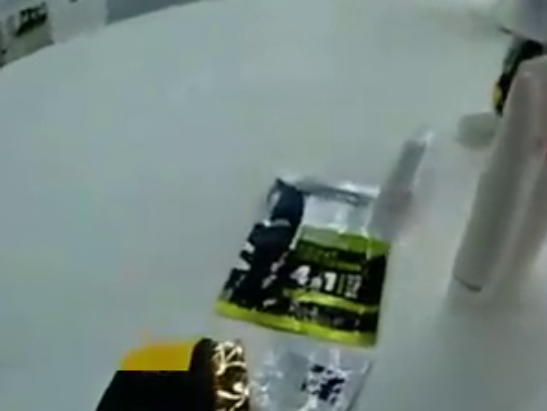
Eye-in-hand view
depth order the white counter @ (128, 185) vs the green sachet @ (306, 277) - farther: the white counter
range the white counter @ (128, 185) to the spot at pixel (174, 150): 69 millimetres
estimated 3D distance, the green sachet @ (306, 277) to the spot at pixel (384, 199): 109 millimetres
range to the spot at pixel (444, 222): 312 millimetres
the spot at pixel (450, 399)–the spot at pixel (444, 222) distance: 161 millimetres
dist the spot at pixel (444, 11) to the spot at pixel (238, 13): 517 millimetres
